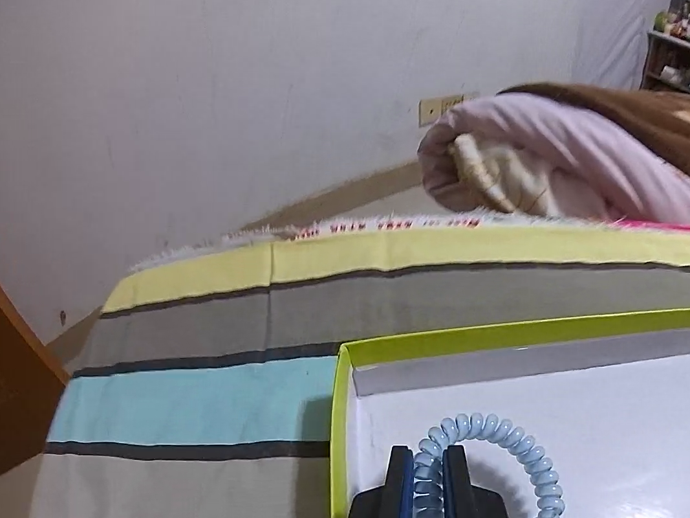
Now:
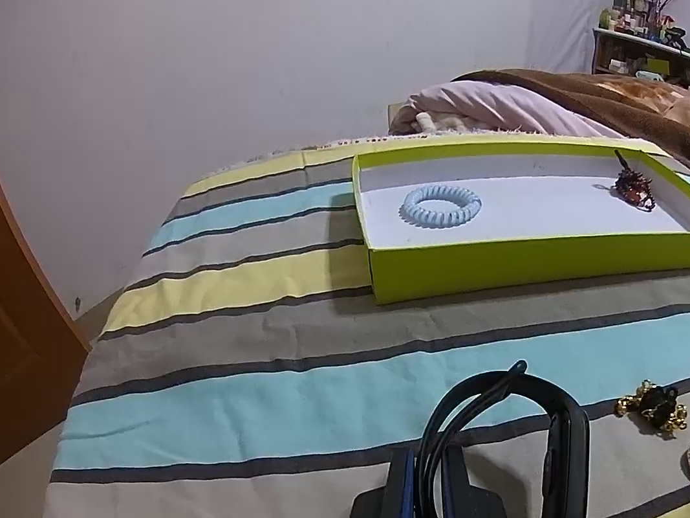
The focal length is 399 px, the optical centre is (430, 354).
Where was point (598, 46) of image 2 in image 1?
[651, 51]
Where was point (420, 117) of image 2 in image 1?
[460, 141]
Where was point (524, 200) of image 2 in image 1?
[645, 447]
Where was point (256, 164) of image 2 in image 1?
[202, 258]
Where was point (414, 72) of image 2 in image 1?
[451, 64]
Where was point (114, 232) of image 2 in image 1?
[100, 240]
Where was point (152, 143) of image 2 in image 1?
[141, 140]
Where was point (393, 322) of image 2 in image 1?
out of view
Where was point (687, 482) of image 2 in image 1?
out of view
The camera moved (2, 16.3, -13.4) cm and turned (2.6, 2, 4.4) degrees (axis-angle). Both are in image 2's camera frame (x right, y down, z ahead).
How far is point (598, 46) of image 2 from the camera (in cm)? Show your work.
Match in image 1: (651, 51)
Lens distortion: too large to triangulate
Depth by eye ~ 169.9 cm
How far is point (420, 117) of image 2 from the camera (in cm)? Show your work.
Match in image 1: (460, 141)
Lens distortion: too large to triangulate
Depth by eye ~ 63.0 cm
